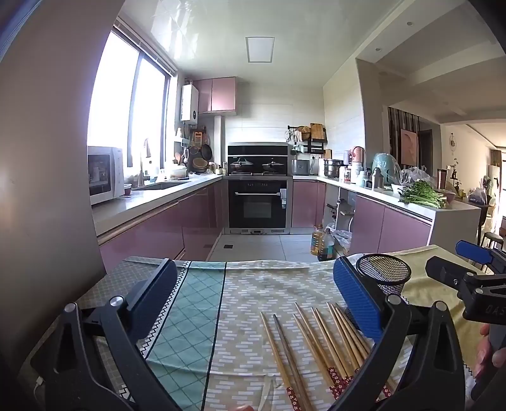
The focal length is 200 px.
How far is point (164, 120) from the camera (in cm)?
210.8
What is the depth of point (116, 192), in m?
0.741
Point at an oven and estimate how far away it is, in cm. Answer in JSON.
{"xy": [259, 204], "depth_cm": 255.2}
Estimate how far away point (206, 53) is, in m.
1.742
